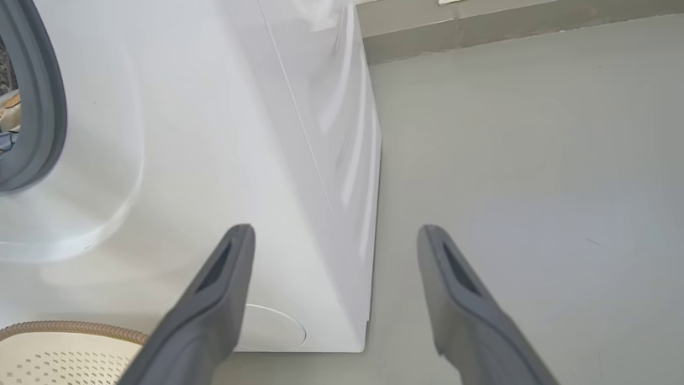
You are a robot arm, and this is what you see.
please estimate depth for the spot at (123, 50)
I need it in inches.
8.9
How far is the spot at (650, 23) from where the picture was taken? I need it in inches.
30.9
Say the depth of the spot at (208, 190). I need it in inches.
11.6
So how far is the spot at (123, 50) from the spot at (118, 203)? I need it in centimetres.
14.8
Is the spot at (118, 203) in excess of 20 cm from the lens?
yes
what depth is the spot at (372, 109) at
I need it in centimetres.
64.1
